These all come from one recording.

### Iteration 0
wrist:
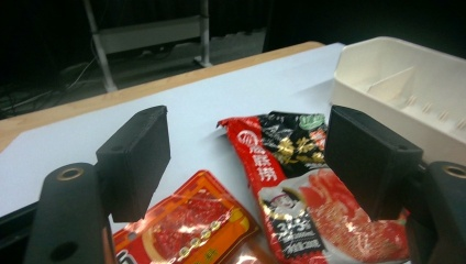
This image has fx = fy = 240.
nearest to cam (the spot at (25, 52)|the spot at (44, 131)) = The spot at (44, 131)
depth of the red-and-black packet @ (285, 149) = 29.6 centimetres
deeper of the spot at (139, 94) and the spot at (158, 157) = The spot at (139, 94)

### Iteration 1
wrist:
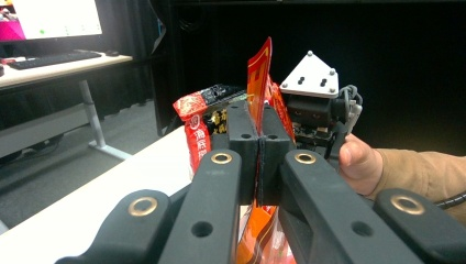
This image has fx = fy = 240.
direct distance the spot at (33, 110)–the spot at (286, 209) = 230.1 centimetres
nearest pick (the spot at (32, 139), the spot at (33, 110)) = The spot at (32, 139)
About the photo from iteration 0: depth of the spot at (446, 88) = 36.6 centimetres
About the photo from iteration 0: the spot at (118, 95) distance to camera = 42.2 centimetres
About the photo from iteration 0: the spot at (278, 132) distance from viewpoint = 30.6 centimetres
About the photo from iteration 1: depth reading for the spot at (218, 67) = 139.2 centimetres
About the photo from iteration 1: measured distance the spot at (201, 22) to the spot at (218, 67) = 26.7 centimetres
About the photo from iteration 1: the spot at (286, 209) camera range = 8.0 centimetres
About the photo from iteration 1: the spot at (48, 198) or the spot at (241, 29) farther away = The spot at (48, 198)
